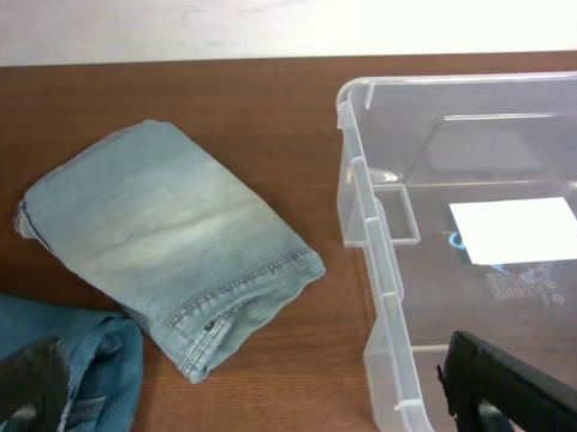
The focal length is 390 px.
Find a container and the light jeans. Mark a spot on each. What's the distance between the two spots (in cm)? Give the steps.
Container: at (524, 136), depth ≈ 37.0 cm
Light jeans: at (142, 214), depth ≈ 36.2 cm
Offset in the image plane ≈ 37.0 cm
Depth offset = 37.0 - 36.2 = 0.8 cm
Total distance = √(offset in the image plane² + depth offset²) = √(37.0² + 0.8²) = 37.0 cm
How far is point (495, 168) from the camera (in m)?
0.41
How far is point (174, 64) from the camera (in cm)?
55.7
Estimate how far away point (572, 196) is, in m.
0.41
